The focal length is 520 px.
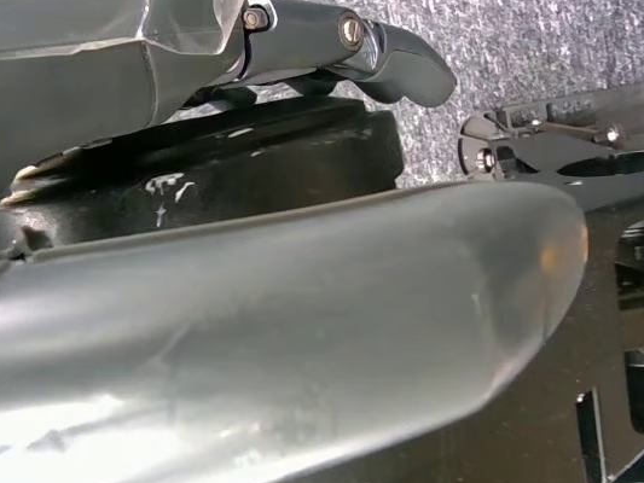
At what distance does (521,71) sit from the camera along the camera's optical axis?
68.5 cm

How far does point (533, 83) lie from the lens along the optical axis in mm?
681

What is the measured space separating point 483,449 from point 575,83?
0.626 metres

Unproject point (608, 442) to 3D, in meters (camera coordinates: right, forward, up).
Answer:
(0.097, 0.176, -0.068)

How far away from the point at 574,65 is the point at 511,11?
11.0 centimetres

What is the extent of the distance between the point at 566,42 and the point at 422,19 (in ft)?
0.665

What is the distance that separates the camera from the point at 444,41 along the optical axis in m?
0.735

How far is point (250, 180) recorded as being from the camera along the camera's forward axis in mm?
115

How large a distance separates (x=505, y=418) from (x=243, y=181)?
10.2 cm

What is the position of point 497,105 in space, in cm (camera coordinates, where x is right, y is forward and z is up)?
(24.3, 71.8, 18.9)

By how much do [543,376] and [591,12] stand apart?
0.615 meters

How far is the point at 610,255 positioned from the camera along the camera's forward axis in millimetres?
166

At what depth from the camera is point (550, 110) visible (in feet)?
2.160

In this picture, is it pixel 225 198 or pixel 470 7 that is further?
pixel 470 7

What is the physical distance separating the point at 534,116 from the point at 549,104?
22 mm

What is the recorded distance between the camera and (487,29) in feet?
2.289

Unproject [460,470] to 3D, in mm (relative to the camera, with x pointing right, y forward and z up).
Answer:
(38, 145, -63)

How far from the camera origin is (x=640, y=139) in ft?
1.984

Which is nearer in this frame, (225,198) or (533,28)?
(225,198)

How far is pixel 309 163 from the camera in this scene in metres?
0.122
